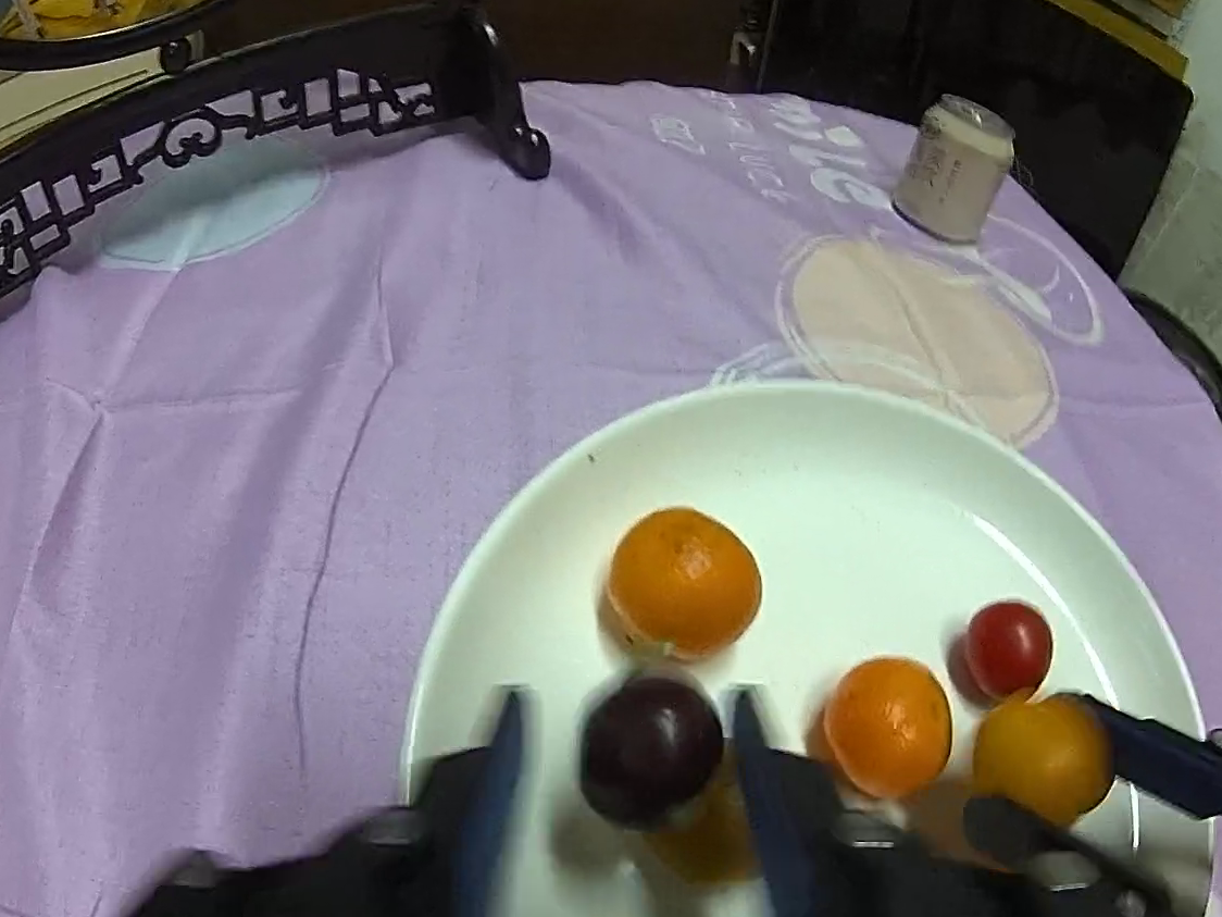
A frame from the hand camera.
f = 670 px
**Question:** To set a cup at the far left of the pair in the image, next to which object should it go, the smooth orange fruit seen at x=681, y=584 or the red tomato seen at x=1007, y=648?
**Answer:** the smooth orange fruit

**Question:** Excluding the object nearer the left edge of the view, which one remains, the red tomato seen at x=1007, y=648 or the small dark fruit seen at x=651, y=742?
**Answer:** the red tomato

